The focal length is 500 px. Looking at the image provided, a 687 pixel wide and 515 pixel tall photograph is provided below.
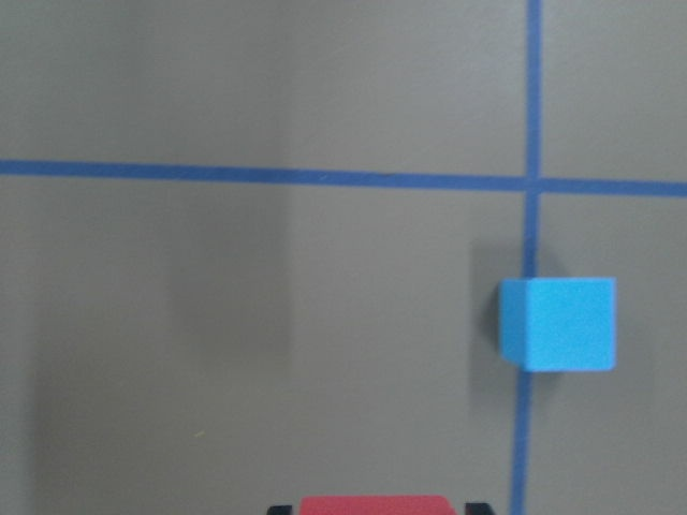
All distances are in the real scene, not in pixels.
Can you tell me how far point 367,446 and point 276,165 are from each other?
0.631 feet

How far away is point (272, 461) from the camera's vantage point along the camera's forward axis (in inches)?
12.66

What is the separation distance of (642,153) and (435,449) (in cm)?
23.7

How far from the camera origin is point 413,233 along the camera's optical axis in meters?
0.33

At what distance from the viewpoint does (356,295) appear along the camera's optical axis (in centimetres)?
32.5

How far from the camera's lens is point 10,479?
12.60 inches

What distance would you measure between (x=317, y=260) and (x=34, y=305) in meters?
0.19

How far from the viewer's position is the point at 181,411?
32.2 cm

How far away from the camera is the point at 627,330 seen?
32.5 centimetres

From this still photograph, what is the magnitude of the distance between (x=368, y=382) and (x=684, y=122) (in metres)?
0.27

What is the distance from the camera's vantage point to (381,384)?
32.3 centimetres

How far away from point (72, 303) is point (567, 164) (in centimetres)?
33.6

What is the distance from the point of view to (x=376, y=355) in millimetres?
324

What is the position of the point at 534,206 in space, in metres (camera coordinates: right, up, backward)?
(0.125, 0.035, -0.327)

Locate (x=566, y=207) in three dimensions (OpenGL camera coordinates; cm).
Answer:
(14.6, 3.4, -32.7)

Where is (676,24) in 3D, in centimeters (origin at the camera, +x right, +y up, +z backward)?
(22.3, 15.8, -33.0)

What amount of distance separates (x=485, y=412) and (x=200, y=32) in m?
0.31

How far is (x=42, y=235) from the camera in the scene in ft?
1.07
